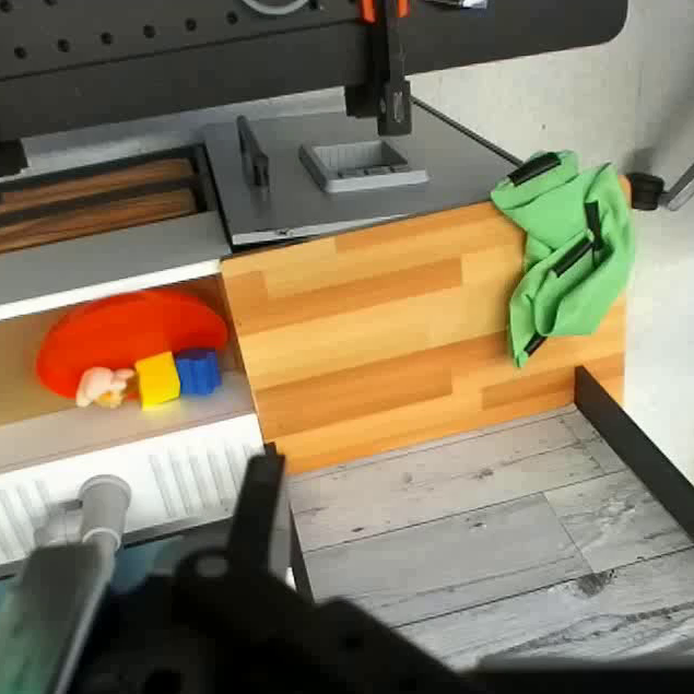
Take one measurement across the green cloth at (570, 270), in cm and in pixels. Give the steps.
True size ≈ 17.8 cm
Opposite edges: (556, 151), (579, 336)
Apparent size = √((579 − 556)² + (336 − 151)²) = 186 px
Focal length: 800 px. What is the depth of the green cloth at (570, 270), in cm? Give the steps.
Depth = focal length × true size / apparent size = 800 × 17.8 / 186 = 76.6 cm
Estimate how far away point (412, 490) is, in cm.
82.5
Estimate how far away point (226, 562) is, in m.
0.115
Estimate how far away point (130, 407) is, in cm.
84.5
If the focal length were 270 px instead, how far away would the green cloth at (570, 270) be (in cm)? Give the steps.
Depth = focal length × true size / apparent size = 270 × 17.8 / 186 = 25.8 cm
